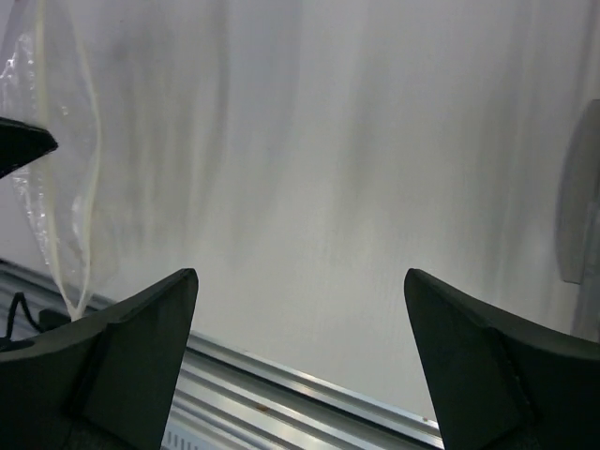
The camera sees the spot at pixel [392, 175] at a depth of 0.30 m.
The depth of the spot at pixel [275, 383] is 0.38 m.
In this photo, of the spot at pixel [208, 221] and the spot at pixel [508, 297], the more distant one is the spot at pixel [208, 221].
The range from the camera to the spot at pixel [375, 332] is 0.33 m.
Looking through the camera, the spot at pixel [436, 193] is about 0.29 m away.
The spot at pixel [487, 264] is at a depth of 0.28 m.
